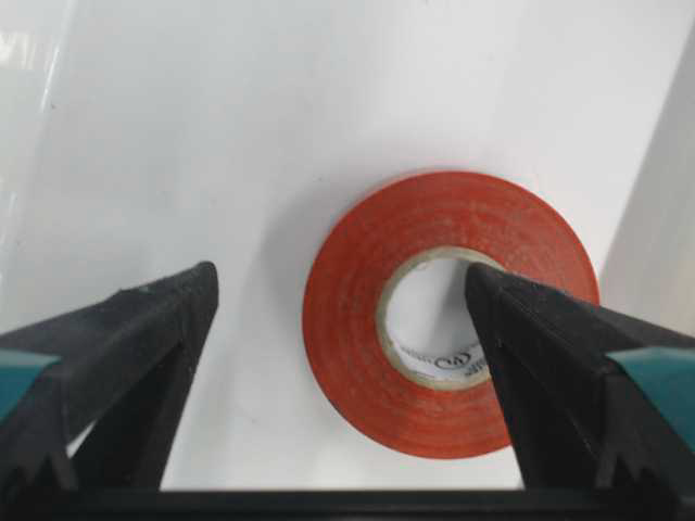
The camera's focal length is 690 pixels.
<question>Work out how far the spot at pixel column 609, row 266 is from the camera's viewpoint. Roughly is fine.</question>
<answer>19 centimetres</answer>
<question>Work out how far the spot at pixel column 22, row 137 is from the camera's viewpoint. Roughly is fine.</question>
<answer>18 centimetres</answer>
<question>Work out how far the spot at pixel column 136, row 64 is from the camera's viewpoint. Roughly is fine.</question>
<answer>18 centimetres</answer>
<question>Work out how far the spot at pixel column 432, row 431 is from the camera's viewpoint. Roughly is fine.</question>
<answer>18 centimetres</answer>
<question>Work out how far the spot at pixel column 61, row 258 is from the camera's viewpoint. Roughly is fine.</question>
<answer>19 centimetres</answer>
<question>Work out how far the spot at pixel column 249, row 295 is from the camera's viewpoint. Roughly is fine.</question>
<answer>19 centimetres</answer>
